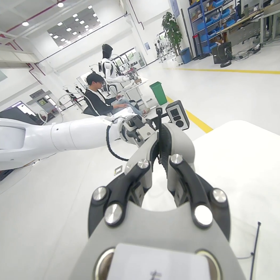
The distance of the surface at (40, 259) from the surface at (161, 205) is about 172 centimeters.
Depth comparison of the surface at (244, 213) and the surface at (161, 205): the farther is the surface at (161, 205).
From where the picture was taken, the surface at (92, 138) is about 35 centimeters away.
In terms of distance to the camera, between the surface at (45, 254) and the surface at (208, 26) the larger belongs to the surface at (208, 26).
The actual distance between the surface at (244, 213) and the surface at (45, 254) is close to 187 centimeters.
The range from the camera to the surface at (40, 259) is 139 centimeters.
